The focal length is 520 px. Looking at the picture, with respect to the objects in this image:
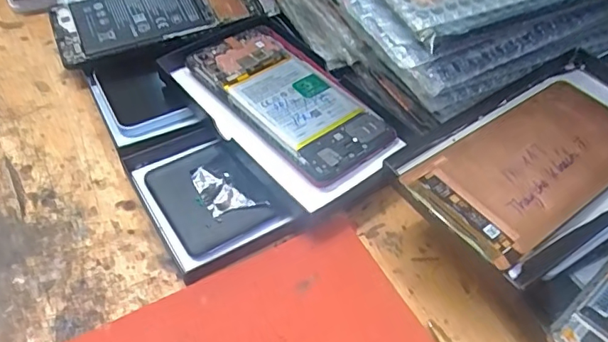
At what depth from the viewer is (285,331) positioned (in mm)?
286

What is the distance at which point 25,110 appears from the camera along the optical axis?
15.16 inches

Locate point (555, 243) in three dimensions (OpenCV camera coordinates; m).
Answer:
(0.127, 0.036, 0.262)

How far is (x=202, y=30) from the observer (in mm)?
414

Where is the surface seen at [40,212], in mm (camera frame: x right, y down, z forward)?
(-168, 26, 330)

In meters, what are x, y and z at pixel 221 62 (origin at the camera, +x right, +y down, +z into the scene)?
(-0.061, -0.081, 0.386)

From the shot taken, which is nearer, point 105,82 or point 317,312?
point 317,312

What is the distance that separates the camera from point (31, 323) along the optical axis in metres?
0.284

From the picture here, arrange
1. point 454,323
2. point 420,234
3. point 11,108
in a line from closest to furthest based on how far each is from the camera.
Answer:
point 454,323, point 420,234, point 11,108

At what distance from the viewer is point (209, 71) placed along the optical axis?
383 mm

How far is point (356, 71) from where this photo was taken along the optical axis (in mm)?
393

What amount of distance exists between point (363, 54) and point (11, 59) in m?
0.287

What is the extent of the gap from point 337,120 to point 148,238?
0.479ft

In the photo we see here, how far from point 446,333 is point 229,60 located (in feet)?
0.790

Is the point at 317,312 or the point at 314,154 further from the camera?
the point at 314,154

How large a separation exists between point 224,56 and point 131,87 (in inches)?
3.40

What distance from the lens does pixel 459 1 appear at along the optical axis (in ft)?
0.934

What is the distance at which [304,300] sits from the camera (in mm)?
298

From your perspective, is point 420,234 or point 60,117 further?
point 60,117

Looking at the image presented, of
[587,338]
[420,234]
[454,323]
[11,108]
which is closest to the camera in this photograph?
[587,338]

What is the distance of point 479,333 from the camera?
0.972ft

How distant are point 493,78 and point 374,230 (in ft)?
0.408

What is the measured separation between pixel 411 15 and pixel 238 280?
0.179m
